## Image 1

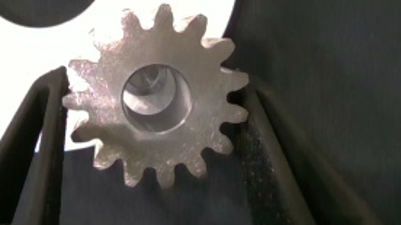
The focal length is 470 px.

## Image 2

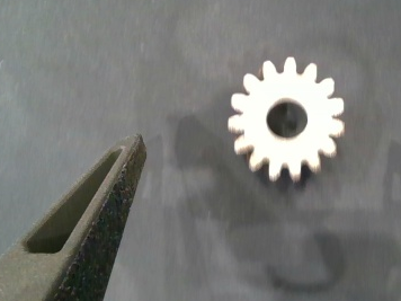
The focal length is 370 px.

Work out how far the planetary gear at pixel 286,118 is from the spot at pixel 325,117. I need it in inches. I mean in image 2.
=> roughly 0.8 inches
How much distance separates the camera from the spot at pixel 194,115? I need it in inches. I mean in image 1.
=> Close to 4.1 inches.
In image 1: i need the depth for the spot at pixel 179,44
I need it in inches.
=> Approximately 4.0 inches.
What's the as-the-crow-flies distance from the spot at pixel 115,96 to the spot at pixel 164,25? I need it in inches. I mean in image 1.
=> approx 0.7 inches
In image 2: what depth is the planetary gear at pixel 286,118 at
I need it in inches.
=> Maybe 6.0 inches.
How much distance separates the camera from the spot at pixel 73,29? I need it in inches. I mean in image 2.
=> About 6.2 inches from the camera.
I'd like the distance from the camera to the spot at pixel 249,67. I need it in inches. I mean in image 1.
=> Its depth is about 6.8 inches.
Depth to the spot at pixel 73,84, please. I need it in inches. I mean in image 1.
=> Its depth is about 4.1 inches.
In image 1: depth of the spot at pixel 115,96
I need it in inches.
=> It's 4.0 inches away.
